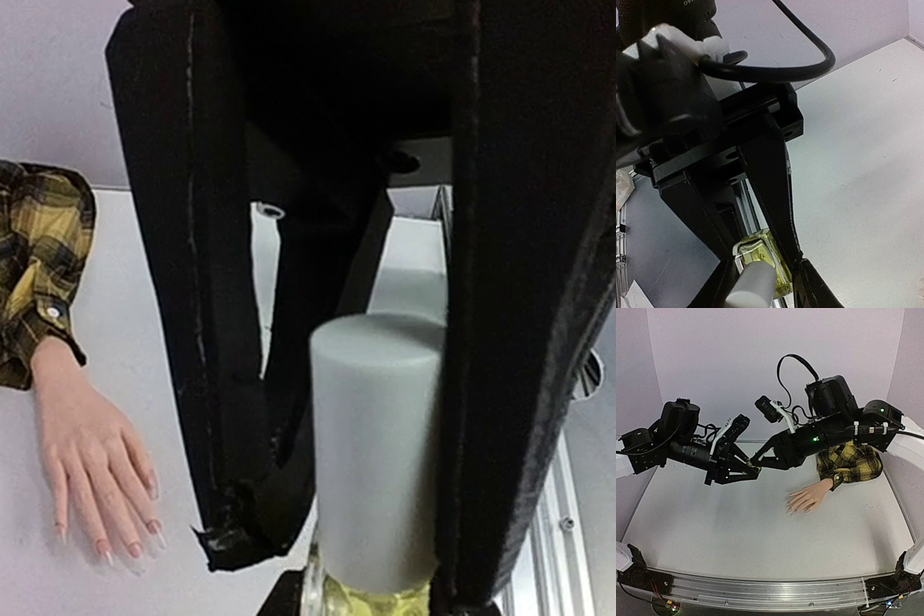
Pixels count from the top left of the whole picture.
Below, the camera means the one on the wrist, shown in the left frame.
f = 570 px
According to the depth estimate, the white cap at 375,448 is six centimetres from the camera.
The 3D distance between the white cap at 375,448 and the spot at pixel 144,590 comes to forty-two centimetres.
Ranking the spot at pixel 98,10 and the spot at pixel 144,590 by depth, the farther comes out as the spot at pixel 98,10.
